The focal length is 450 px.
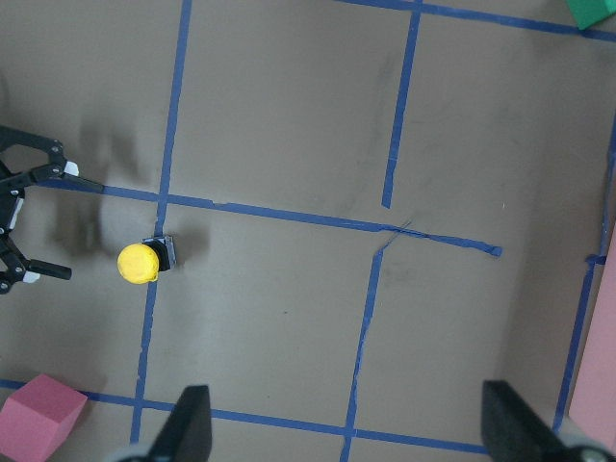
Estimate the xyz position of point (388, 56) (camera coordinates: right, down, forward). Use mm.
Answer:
(84, -188, 476)

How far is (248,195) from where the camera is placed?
1.606ft

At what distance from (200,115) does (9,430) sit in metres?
0.379

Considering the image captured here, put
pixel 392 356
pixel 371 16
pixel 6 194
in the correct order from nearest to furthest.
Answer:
pixel 6 194
pixel 371 16
pixel 392 356

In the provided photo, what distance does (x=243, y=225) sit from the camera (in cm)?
49.2

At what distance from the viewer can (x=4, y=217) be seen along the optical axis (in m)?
0.384

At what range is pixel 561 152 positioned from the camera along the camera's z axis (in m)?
0.485

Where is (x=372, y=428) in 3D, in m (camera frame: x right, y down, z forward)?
(0.072, 0.225, 0.512)

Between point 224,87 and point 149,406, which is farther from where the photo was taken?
point 149,406

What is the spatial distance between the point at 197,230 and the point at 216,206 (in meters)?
0.034

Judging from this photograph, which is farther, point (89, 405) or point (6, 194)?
point (89, 405)

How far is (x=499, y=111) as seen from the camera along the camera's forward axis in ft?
1.580

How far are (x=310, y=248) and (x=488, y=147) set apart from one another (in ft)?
0.731

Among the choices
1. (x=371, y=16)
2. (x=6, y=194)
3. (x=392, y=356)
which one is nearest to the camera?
(x=6, y=194)

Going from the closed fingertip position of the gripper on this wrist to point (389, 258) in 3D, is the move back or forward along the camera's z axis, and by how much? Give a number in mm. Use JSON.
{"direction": "forward", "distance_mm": 335}

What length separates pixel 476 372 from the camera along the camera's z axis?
1.663 feet

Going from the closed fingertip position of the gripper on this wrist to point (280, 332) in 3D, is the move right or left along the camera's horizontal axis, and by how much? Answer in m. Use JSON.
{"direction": "left", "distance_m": 0.044}

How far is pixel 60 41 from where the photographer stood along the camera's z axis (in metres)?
0.475

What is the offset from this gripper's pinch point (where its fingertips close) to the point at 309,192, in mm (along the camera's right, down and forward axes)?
(-12, -102, 329)

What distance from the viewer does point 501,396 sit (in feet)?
0.433

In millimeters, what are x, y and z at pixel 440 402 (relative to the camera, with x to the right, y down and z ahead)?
(150, 195, 510)

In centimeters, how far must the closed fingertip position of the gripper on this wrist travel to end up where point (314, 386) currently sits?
36.7

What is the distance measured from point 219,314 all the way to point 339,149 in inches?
8.88

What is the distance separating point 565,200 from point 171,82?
1.468 ft

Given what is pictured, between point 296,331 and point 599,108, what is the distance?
41.0 centimetres

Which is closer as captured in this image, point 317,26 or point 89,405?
point 317,26

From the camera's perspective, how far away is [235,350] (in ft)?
1.654
